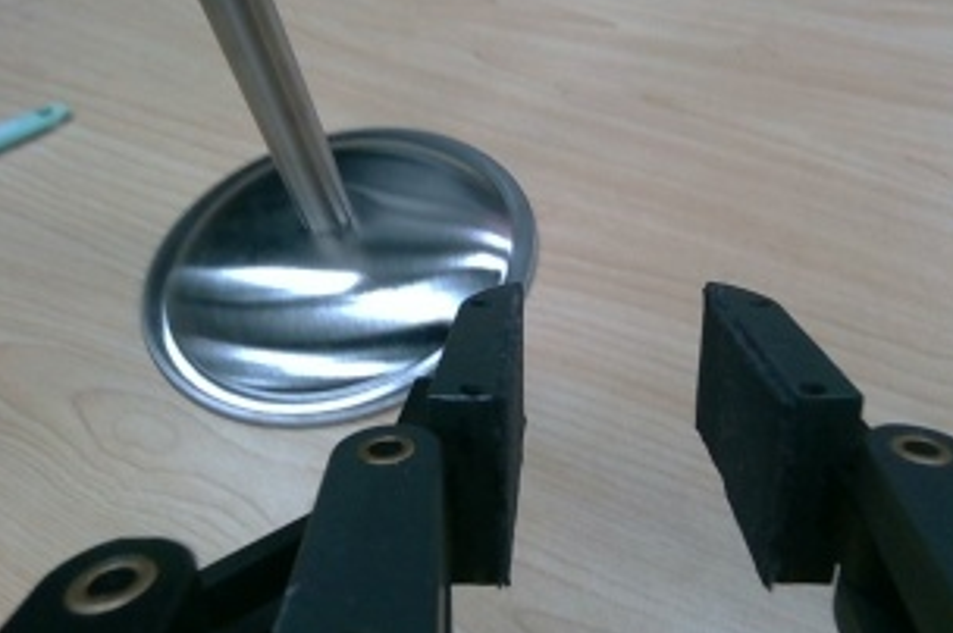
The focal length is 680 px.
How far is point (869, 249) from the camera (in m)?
0.250
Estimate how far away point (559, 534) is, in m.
0.191
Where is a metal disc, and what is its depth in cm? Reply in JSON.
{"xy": [296, 318], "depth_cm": 23.5}
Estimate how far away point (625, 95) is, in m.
0.316
